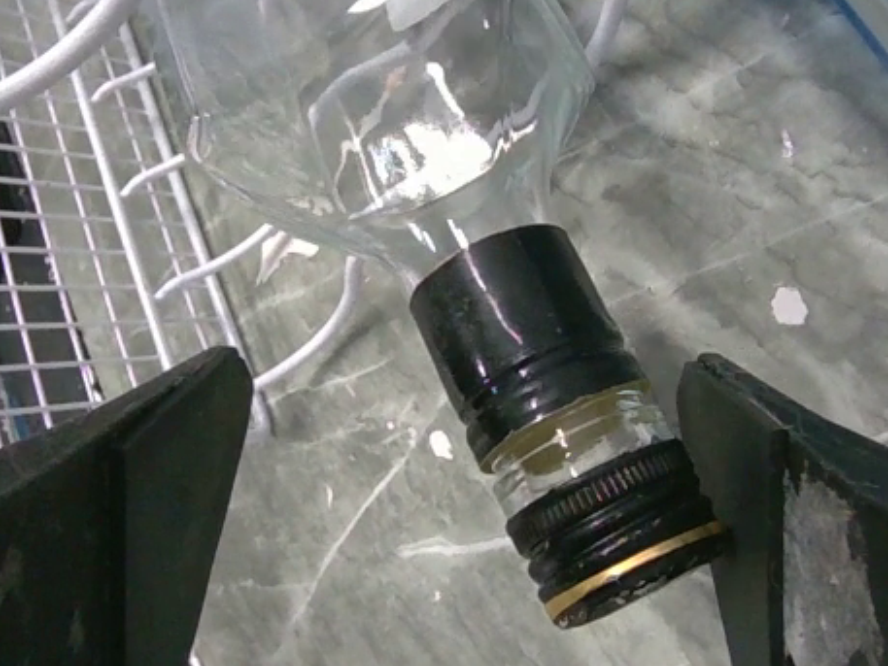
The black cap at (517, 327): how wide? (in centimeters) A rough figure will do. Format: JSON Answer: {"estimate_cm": 3}
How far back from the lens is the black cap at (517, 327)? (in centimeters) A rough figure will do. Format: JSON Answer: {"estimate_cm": 12}
